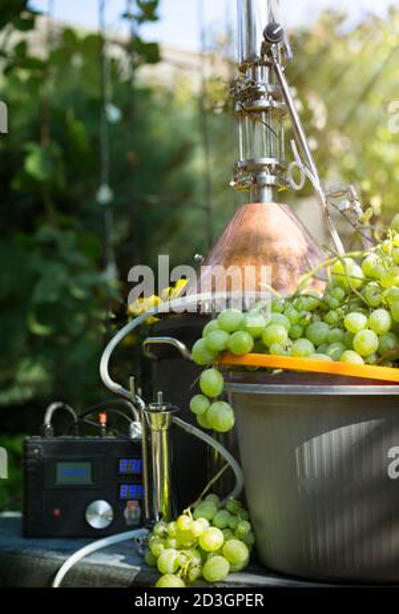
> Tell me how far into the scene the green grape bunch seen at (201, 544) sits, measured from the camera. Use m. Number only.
1.44
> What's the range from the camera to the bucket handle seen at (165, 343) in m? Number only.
1.63
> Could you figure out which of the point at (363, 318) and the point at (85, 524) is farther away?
point at (85, 524)
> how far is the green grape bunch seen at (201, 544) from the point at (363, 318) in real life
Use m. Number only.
0.31
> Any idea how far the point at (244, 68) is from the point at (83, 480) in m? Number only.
0.57
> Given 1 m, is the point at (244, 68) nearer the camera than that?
nope
